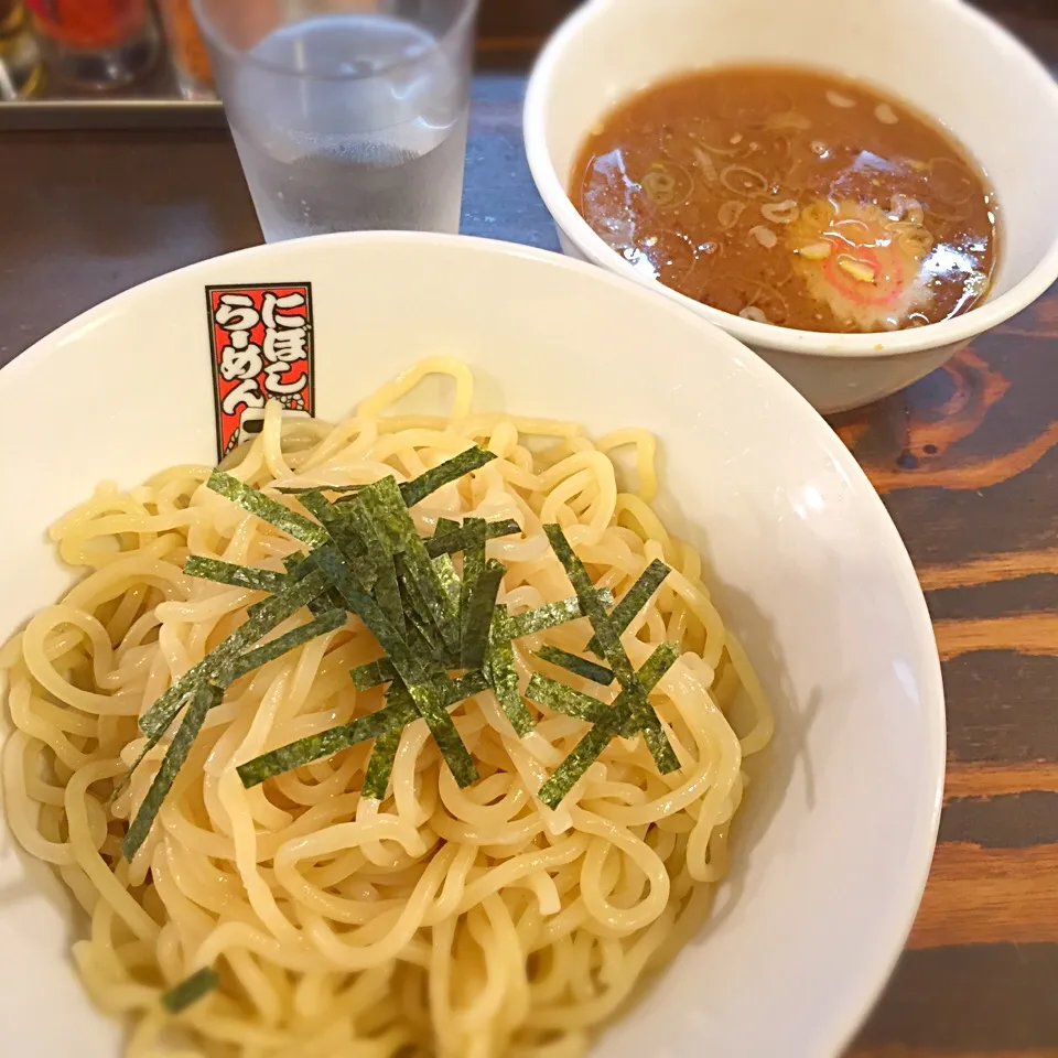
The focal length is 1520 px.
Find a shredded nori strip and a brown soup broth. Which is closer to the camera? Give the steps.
Shredded nori strip: pixel (355, 730), depth ≈ 30.1 cm
Brown soup broth: pixel (792, 202), depth ≈ 41.5 cm
Depths: 30.1 < 41.5
Closer: shredded nori strip
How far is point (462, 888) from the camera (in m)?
0.303
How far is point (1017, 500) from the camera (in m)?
0.415
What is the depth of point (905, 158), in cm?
42.6
